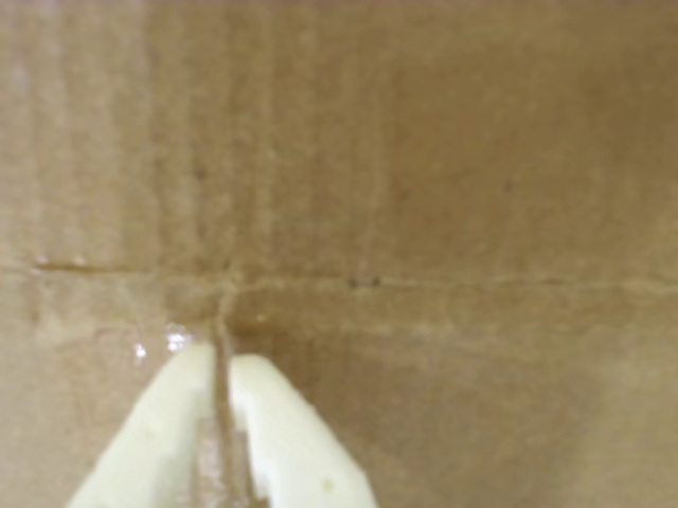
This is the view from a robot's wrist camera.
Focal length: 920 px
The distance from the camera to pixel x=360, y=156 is 78 mm.
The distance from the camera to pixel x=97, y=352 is 84 mm.
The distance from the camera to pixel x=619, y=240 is 80 mm.
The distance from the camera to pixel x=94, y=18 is 75 mm.
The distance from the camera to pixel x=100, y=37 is 75 mm.
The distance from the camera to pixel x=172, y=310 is 83 mm.
